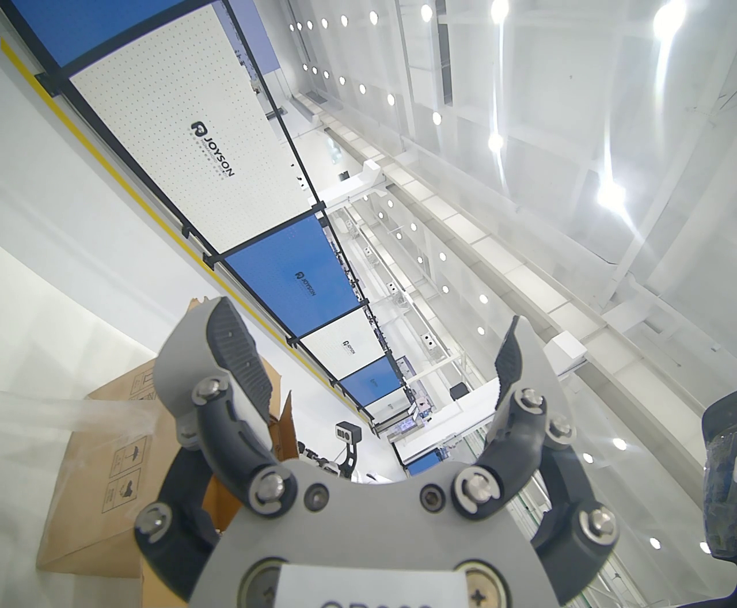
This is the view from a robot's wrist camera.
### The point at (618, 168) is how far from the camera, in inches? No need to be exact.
The camera is 139 in from the point at (618, 168).

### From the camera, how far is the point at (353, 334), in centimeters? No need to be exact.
The depth is 407 cm.

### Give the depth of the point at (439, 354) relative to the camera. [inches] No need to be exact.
Around 281 in.

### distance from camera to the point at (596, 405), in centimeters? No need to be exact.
482 cm or so.

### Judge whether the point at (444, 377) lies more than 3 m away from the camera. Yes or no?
Yes

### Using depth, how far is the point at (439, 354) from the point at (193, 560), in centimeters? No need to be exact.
It's about 739 cm.

